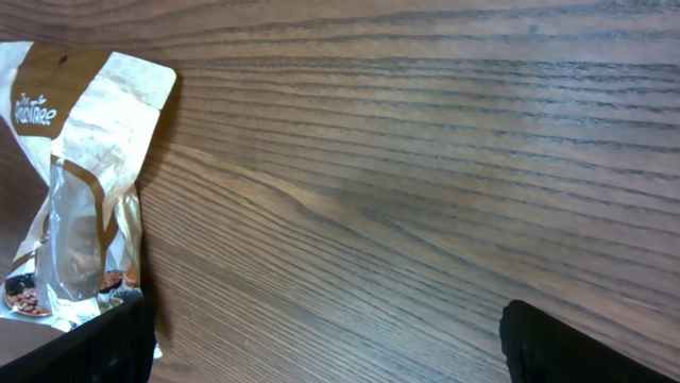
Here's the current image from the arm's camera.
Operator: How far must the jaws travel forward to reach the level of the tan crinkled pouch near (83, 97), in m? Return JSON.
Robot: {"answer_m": 0.136}
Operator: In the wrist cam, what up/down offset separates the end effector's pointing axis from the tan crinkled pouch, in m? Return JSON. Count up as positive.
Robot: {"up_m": 0.037}
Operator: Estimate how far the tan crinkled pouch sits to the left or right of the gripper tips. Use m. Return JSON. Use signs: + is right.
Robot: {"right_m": -0.153}
